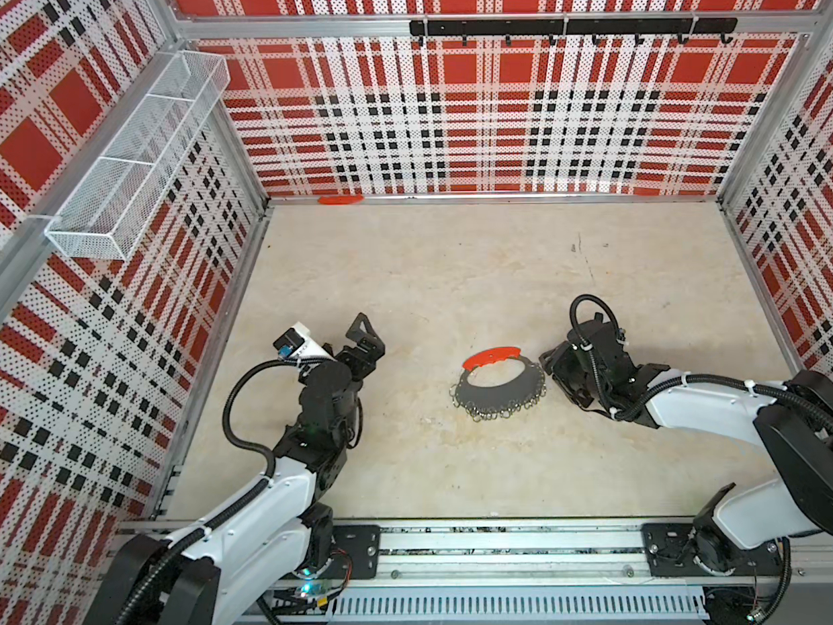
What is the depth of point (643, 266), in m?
1.113
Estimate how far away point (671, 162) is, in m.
1.224
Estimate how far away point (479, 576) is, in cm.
74.0
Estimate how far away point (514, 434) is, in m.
0.871
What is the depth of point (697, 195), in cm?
127.2
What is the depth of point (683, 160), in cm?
121.7
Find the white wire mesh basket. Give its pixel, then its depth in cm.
(134, 172), 75.9 cm
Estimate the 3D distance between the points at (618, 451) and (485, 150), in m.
0.724
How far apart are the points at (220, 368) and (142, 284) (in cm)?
21.7
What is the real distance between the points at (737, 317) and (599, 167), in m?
0.473
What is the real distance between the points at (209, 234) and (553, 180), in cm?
82.8
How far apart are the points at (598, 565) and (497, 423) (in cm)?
25.9
